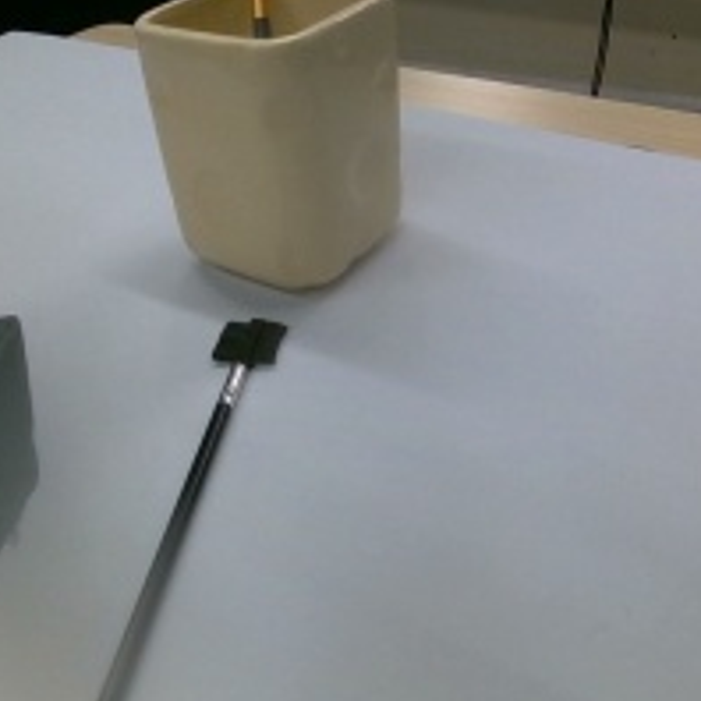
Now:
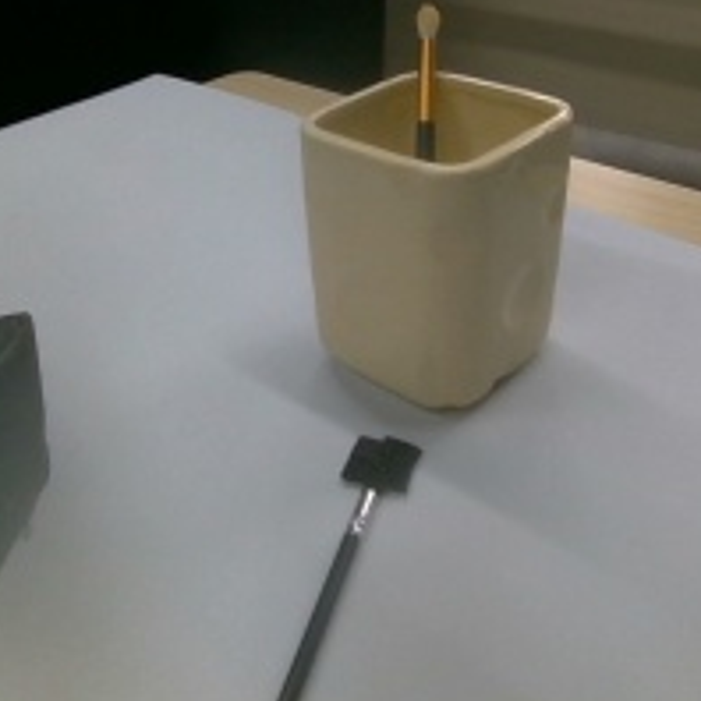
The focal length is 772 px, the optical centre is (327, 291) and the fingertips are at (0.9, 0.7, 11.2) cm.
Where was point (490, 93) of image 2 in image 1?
out of view
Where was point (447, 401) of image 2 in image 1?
[308, 281]
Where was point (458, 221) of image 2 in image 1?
[287, 93]
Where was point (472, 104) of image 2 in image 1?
out of view
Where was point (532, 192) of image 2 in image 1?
[361, 65]
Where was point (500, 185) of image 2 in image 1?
[326, 57]
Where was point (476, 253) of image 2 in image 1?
[311, 124]
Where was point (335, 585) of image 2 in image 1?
[210, 448]
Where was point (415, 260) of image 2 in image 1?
[255, 138]
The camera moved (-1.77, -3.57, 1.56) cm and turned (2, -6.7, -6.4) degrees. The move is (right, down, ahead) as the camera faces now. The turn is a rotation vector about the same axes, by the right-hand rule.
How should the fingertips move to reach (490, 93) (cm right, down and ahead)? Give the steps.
Same point in image 1: out of view, so can't triangulate
Estimated depth ≈ 30.9 cm
Right of the camera = (x − centre x) × depth / focal length = (490 − 327) × 30.9 / 772 = 6.5 cm
Down from the camera = (y − centre y) × depth / focal length = (93 − 291) × 30.9 / 772 = -7.9 cm
Offset = (right, down, depth) − fingertips = (6.5, -7.9, 30.9) − (0.9, 0.7, 11.2) = (5.6, -8.6, 19.7) cm
Between the fingers? no
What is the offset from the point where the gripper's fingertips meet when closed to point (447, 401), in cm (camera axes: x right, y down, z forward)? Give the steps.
Same point in image 1: (308, 281)
Lens distortion: small
With the camera's turn undone = (308, 281) rotated by (-2, 6.7, 6.4) degrees = (398, 311)
Shift in y = 311 − 401 = -90 px
Pixels from centre = 311 − 291 = 20 px
Depth = (focal length × move down − pixels from centre × move ahead) / shift = (772 × (-3.57) − 20 × 1.56) / (-90) = (-2756.04 − 31.2) / (-90) = -2787.24 / (-90) = 31.0 cm
Right of the camera = (x − centre x) × depth / focal length = (447 − 327) × 31.0 / 772 = 4.8 cm
Down from the camera = (y − centre y) × depth / focal length = (401 − 291) × 31.0 / 772 = 4.4 cm
Offset = (right, down, depth) − fingertips = (4.8, 4.4, 31.0) − (0.9, 0.7, 11.2) = (3.9, 3.7, 19.8) cm
Between the fingers? no
